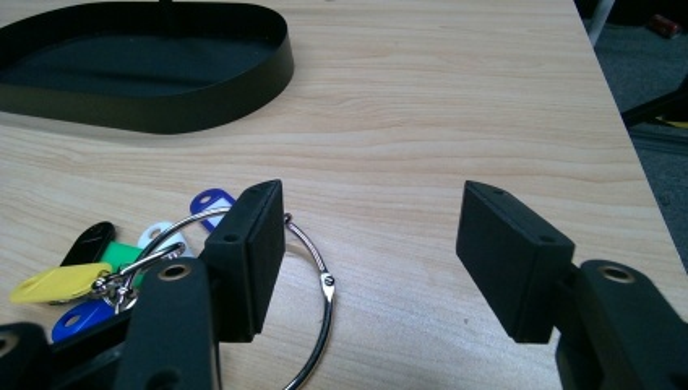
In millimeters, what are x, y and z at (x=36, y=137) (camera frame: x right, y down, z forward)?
(-223, -42, 255)

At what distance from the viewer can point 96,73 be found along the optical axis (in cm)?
31.6

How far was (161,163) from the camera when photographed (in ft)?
0.731

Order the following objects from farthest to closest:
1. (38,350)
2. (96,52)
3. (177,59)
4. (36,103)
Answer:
1. (96,52)
2. (177,59)
3. (36,103)
4. (38,350)

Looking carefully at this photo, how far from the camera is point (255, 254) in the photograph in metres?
0.075

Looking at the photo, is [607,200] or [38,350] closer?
[38,350]

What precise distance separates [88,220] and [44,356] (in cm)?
16.8

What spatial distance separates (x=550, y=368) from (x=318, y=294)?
9.1 centimetres

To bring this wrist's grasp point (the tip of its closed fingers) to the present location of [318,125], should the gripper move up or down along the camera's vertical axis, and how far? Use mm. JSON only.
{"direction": "up", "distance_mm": 52}

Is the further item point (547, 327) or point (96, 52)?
point (96, 52)

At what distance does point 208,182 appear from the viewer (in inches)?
8.15

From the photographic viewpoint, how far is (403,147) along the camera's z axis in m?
0.215

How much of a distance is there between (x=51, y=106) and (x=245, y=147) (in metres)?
0.158

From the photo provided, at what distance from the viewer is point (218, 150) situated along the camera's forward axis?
22.7cm

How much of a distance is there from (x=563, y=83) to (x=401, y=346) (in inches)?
8.73

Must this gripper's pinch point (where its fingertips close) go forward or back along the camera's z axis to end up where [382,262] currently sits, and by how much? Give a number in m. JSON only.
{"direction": "forward", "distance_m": 0.049}

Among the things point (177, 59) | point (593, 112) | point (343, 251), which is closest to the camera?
point (343, 251)

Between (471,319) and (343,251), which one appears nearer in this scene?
(471,319)

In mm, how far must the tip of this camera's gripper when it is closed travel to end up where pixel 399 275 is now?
55

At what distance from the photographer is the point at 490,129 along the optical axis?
0.722ft

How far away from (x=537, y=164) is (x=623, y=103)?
1448mm

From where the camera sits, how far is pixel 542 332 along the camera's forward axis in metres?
0.076

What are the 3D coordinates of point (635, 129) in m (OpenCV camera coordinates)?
(0.966, -0.217, 1.159)

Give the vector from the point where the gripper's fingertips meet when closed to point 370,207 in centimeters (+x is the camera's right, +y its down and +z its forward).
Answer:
(0.5, 0.0, 7.2)

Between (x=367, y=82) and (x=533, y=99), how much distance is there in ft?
0.383

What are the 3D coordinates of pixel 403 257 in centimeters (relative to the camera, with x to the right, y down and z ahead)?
(2.8, 2.9, 16.2)

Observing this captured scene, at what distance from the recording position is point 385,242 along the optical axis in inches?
6.65
